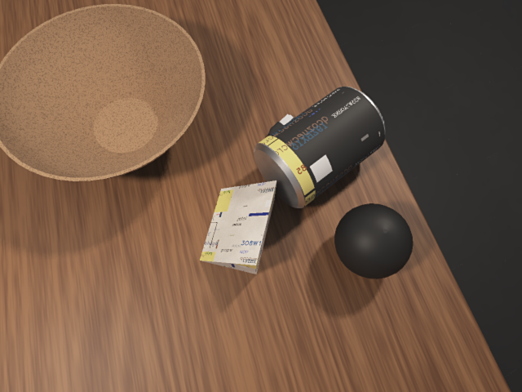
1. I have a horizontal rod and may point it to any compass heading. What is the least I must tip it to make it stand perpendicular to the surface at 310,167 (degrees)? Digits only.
58
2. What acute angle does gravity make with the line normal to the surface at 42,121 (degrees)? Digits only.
48
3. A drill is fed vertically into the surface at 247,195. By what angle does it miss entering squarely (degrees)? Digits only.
43
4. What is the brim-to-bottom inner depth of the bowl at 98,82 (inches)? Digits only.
2.8
